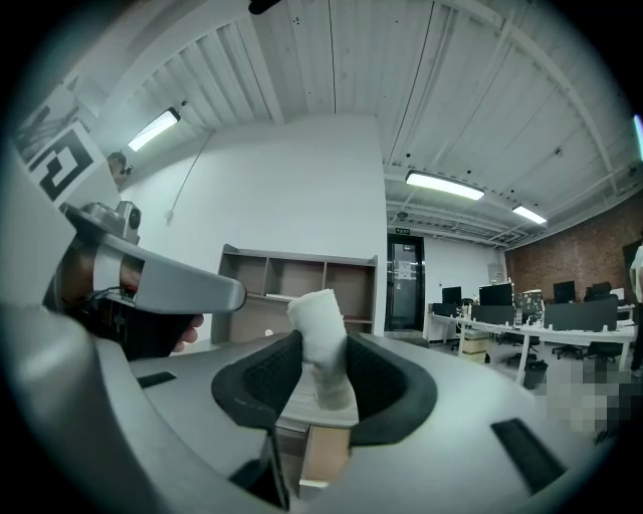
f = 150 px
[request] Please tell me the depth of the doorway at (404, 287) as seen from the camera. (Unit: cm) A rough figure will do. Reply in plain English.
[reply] The doorway at (404, 287) sits 342 cm from the camera.
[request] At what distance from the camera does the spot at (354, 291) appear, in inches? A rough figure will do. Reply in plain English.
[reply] From the lens, the spot at (354, 291) is about 33 in away.
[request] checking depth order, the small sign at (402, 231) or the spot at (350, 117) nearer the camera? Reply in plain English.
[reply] Weighing the small sign at (402, 231) against the spot at (350, 117) for camera distance, the nearer is the spot at (350, 117).
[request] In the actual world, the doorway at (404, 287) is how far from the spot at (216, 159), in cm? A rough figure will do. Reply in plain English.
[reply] The 3D distance between the doorway at (404, 287) and the spot at (216, 159) comes to 416 cm.
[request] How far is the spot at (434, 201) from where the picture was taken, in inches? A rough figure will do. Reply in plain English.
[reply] The range from the camera to the spot at (434, 201) is 93 in.
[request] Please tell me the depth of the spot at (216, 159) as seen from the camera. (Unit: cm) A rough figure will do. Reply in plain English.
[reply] The spot at (216, 159) lies at roughly 119 cm from the camera.
